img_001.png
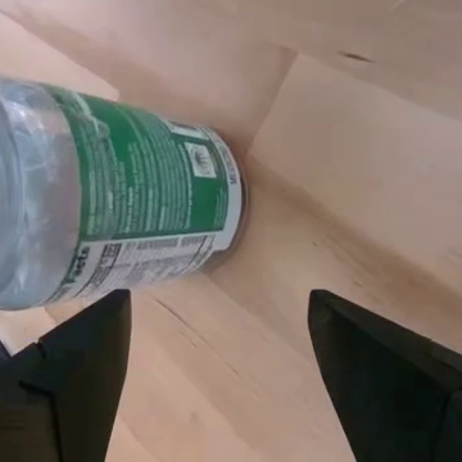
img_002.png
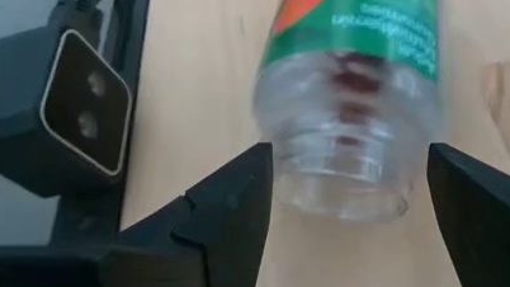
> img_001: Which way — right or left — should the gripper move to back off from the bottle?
right
